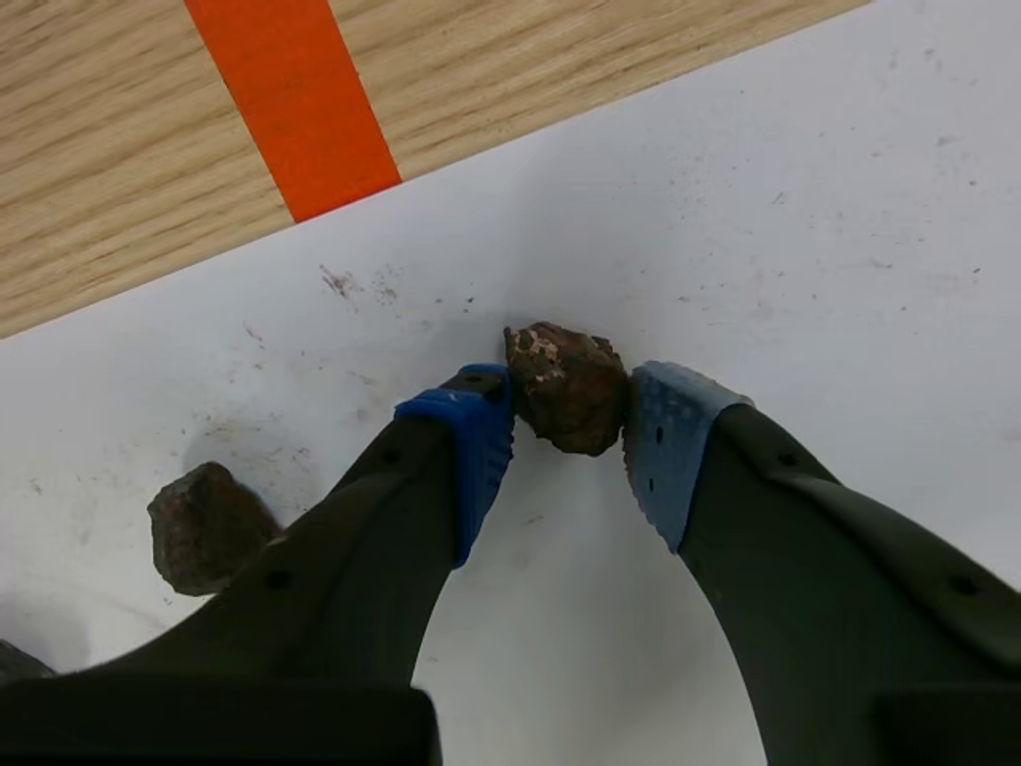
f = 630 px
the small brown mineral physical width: 0.024 m
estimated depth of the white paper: 0.107 m
